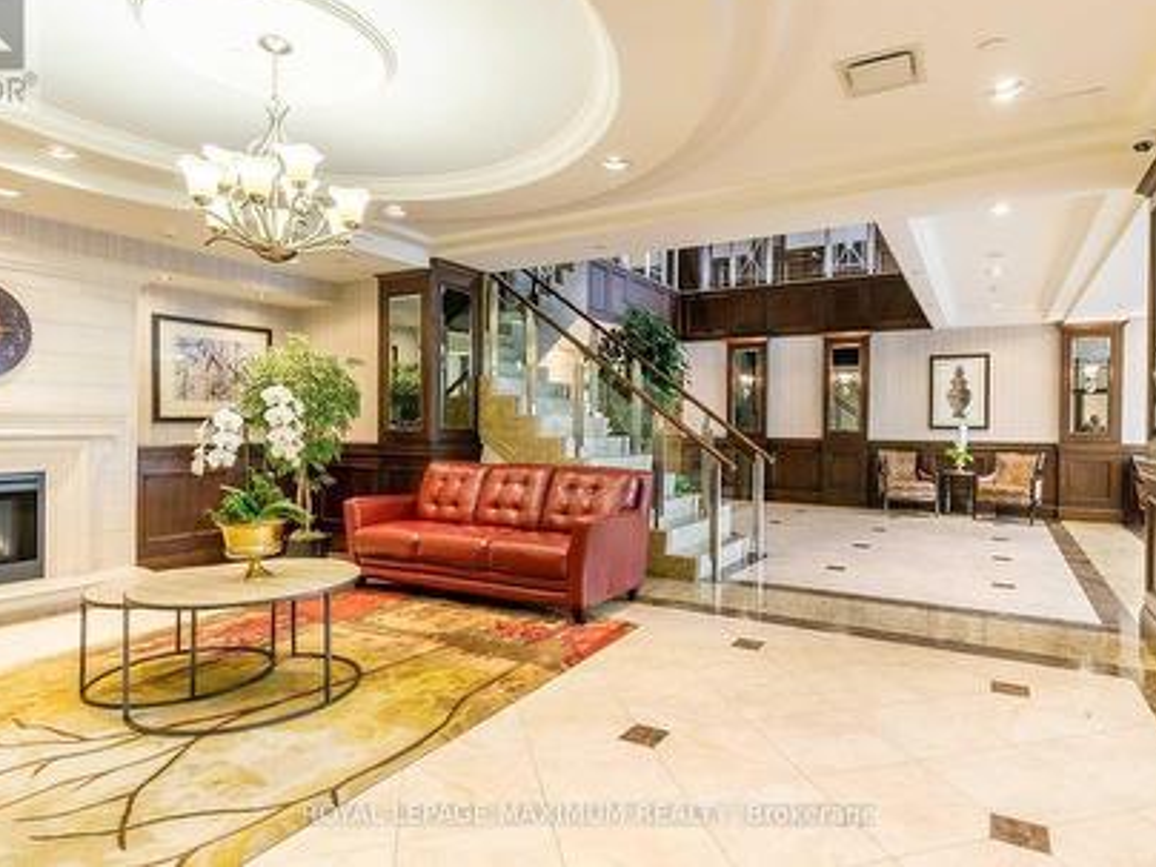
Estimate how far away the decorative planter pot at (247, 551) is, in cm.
340.8
